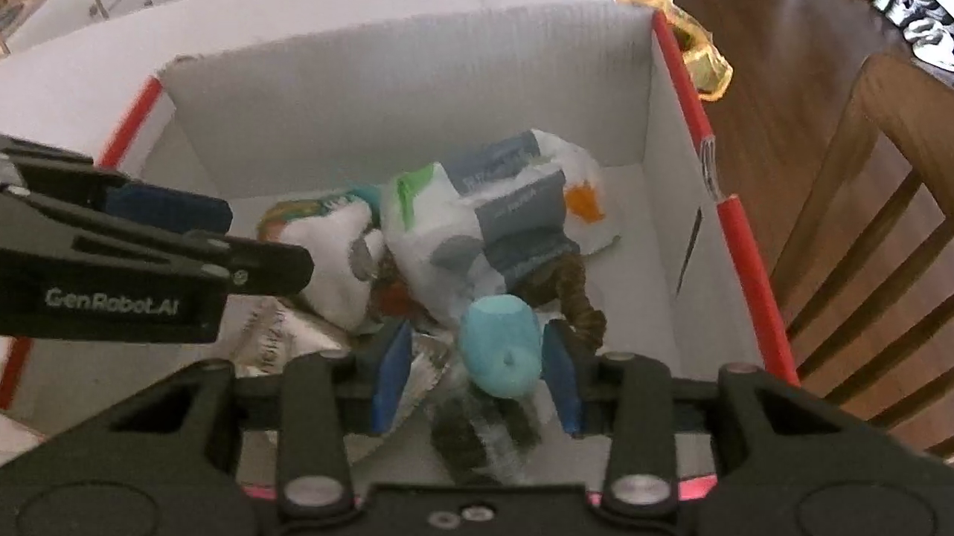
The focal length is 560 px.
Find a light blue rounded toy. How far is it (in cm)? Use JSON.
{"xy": [501, 331], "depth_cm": 19.6}
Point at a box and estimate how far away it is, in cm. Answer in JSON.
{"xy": [315, 112], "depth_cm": 30.1}
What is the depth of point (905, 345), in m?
0.348
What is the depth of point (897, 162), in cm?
120.1
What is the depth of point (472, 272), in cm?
24.7
